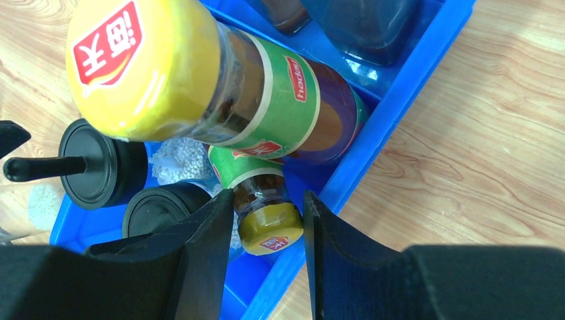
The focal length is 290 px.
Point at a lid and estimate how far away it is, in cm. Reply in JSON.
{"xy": [144, 43], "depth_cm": 6.7}
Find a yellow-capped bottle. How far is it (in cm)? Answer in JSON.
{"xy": [269, 218], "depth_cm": 12.4}
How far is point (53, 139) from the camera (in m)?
0.403
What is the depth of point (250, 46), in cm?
9.5
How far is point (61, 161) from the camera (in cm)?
16.6
